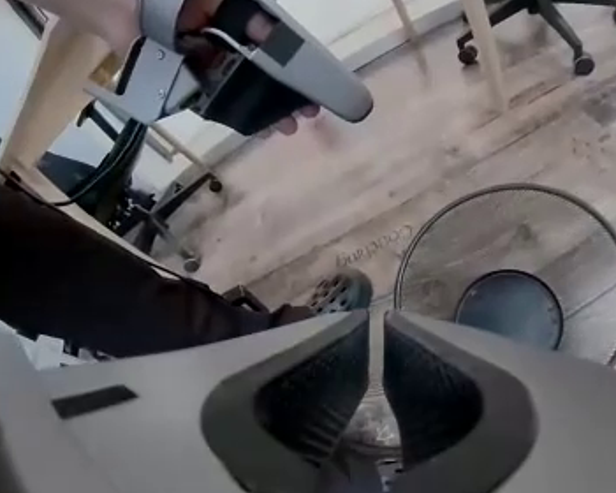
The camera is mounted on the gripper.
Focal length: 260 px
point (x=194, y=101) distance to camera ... 15.7 centimeters
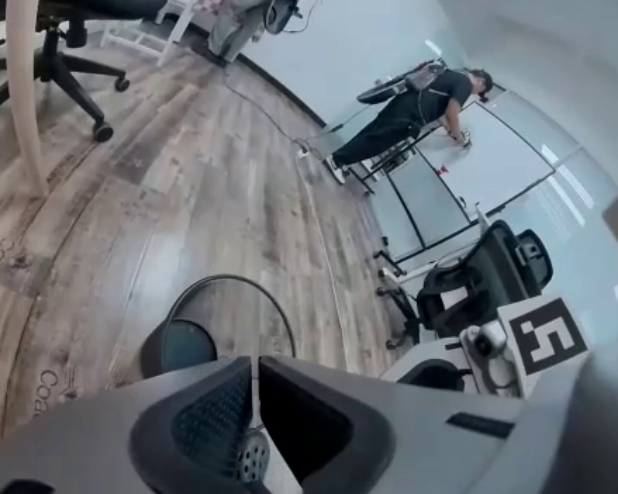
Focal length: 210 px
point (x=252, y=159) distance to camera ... 109.5 centimeters
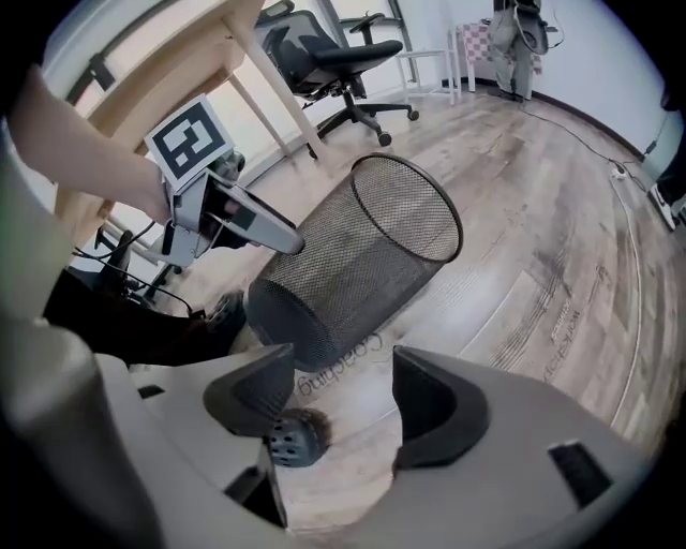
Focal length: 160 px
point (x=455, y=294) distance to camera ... 28.2 centimeters
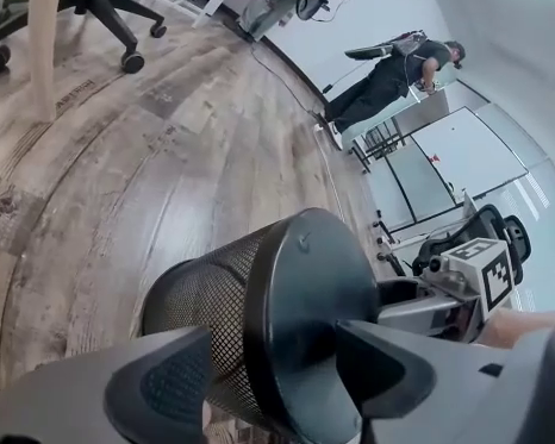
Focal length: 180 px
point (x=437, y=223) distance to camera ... 143.3 centimeters
